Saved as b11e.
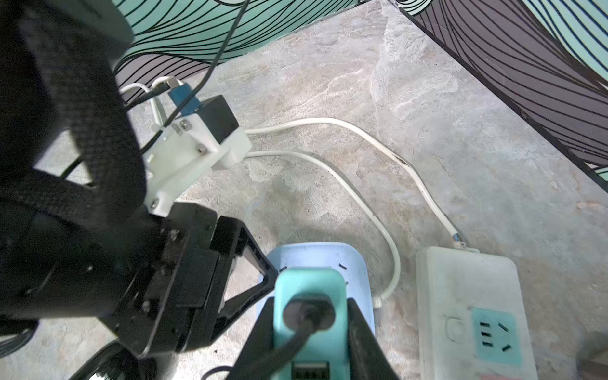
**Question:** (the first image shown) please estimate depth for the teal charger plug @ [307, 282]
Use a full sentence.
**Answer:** The teal charger plug @ [307, 282] is at a depth of 73 mm.

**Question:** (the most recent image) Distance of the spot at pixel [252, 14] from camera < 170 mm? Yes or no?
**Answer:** No.

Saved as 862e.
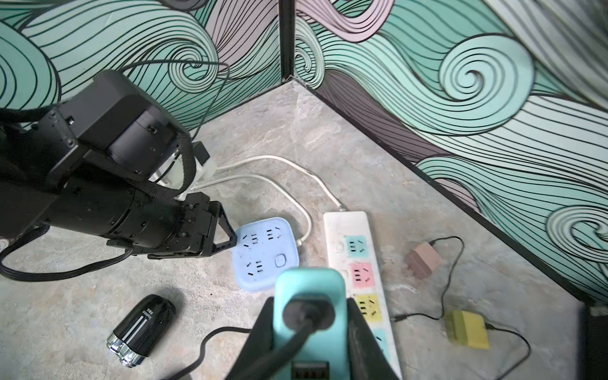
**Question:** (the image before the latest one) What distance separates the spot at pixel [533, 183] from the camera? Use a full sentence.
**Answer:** The spot at pixel [533, 183] lies at roughly 258 mm from the camera.

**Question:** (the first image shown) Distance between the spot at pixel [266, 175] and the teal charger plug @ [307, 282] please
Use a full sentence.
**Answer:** As the crow flies, the spot at pixel [266, 175] to the teal charger plug @ [307, 282] is 188 mm.

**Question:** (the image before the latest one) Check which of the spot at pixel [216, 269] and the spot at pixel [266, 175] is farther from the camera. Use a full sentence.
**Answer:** Of the spot at pixel [216, 269] and the spot at pixel [266, 175], the more remote from the camera is the spot at pixel [266, 175].

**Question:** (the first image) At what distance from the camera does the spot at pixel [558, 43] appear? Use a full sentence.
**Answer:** The range from the camera to the spot at pixel [558, 43] is 255 mm.

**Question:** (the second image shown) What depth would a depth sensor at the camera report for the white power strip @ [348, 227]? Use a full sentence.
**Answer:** The distance from the camera to the white power strip @ [348, 227] is 377 mm.

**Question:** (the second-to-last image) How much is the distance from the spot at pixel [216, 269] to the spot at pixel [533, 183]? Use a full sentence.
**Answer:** The 3D distance between the spot at pixel [216, 269] and the spot at pixel [533, 183] comes to 352 mm.

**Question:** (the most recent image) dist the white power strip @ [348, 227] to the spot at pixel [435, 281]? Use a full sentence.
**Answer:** Going straight from the white power strip @ [348, 227] to the spot at pixel [435, 281] covers 171 mm.

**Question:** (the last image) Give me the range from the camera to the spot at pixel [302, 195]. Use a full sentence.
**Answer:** Seen from the camera, the spot at pixel [302, 195] lies at a depth of 433 mm.

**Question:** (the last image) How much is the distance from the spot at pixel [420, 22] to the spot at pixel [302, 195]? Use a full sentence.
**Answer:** From the spot at pixel [420, 22] to the spot at pixel [302, 195] it is 351 mm.

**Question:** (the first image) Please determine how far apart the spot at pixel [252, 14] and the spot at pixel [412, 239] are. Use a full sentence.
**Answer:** Measured in 3D, the distance from the spot at pixel [252, 14] to the spot at pixel [412, 239] is 392 mm.

